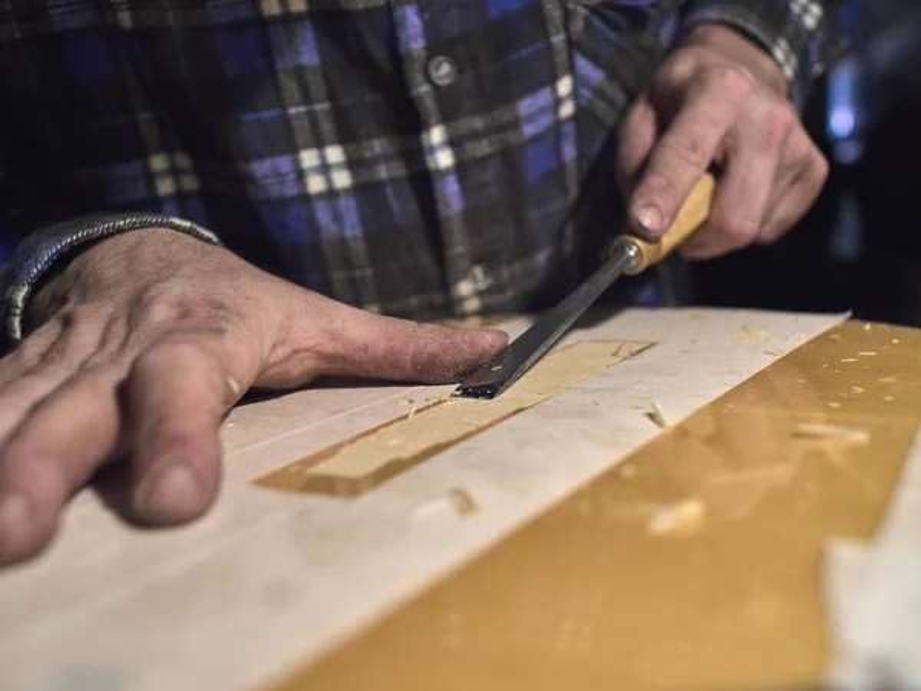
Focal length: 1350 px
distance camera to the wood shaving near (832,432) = 0.548m
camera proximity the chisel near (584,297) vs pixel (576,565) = pixel (576,565)
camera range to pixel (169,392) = 0.522m
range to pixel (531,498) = 0.507m
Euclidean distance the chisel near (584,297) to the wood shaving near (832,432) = 0.197m
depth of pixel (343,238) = 0.825m
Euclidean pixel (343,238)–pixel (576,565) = 0.402m
